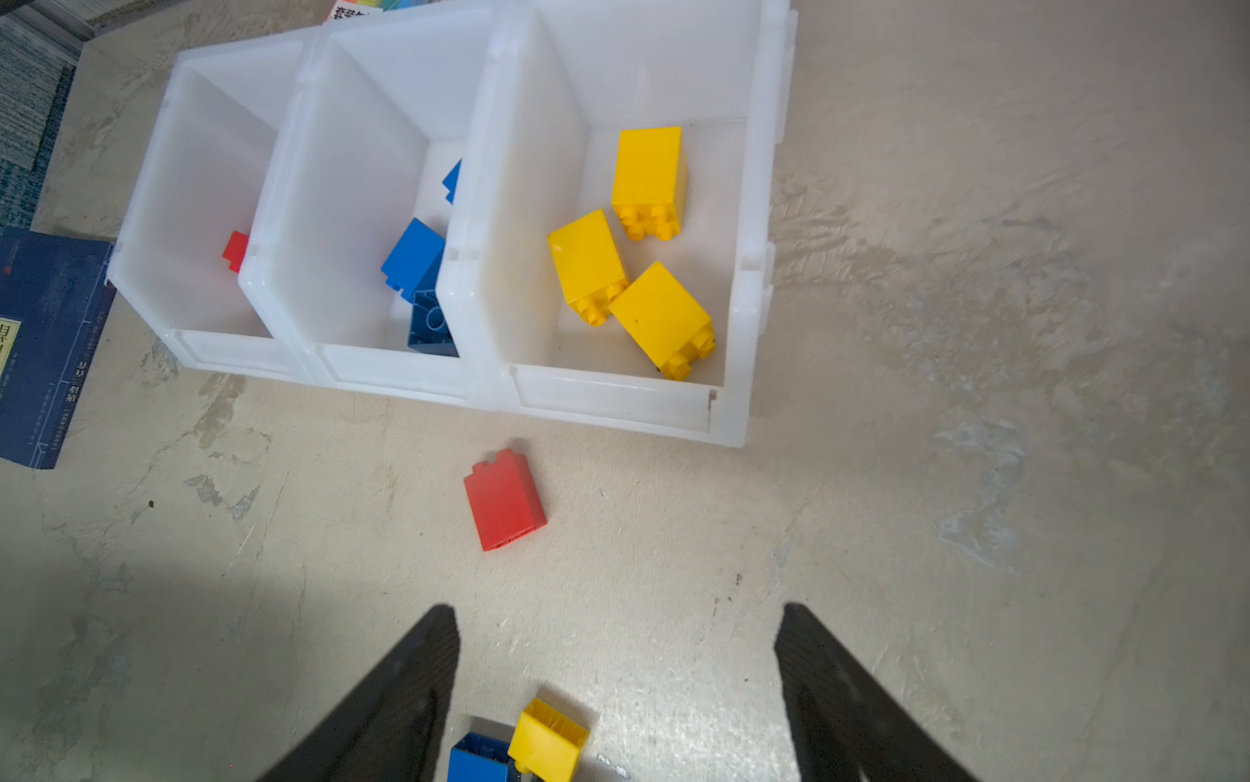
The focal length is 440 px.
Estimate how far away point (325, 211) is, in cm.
24.1
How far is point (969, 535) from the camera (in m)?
0.185
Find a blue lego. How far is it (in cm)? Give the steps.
Pixel: (479, 756)
Endpoints: (450, 757), (508, 757)
Size in pixels = 508 - 450 = 58 px
True size ~ 2.8 cm
Depth = focal length * true size / size in pixels = 440 * 2.8 / 58 = 21.2 cm
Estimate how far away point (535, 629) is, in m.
0.229
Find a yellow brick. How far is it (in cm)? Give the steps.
Pixel: (666, 321)
Endpoints: (641, 347), (693, 298)
Size in pixels = sqrt((693 - 641)**2 + (347 - 298)**2) = 71 px
True size ~ 3.1 cm
Depth = focal length * true size / size in pixels = 440 * 3.1 / 71 = 19.2 cm
